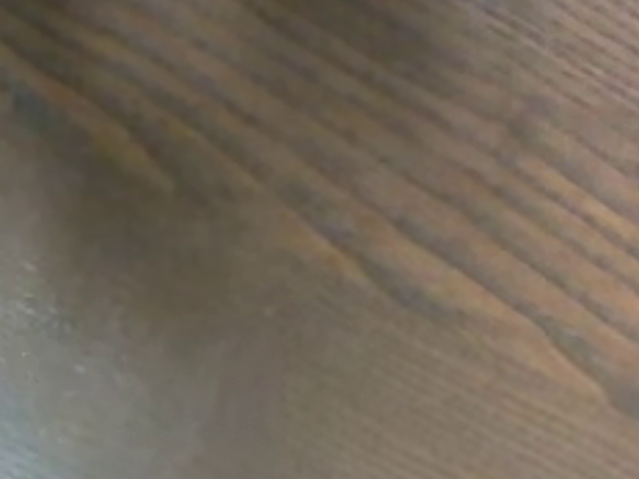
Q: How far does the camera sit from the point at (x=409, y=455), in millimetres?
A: approx. 303 millimetres
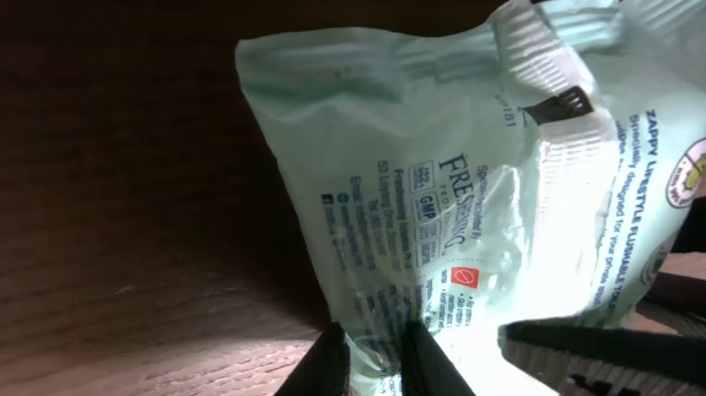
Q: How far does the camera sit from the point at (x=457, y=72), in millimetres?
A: approx. 78 millimetres
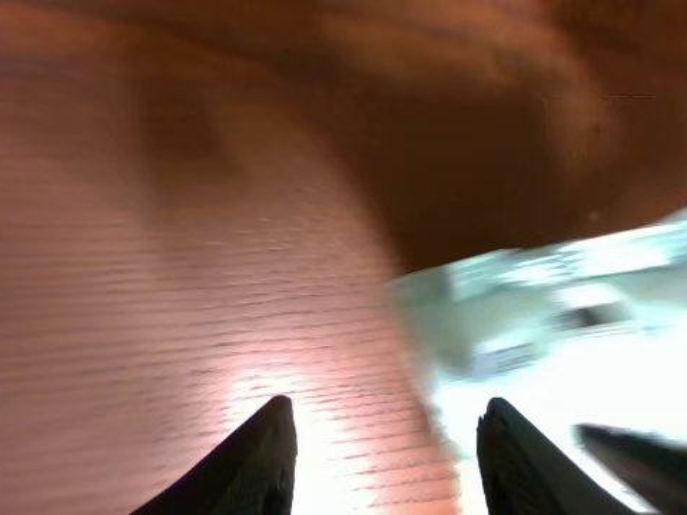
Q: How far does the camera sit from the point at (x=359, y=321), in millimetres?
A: approx. 173 millimetres
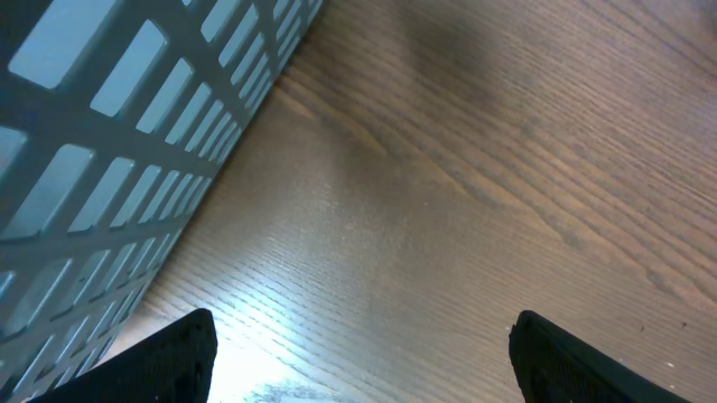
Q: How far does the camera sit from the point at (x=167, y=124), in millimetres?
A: approx. 127 millimetres
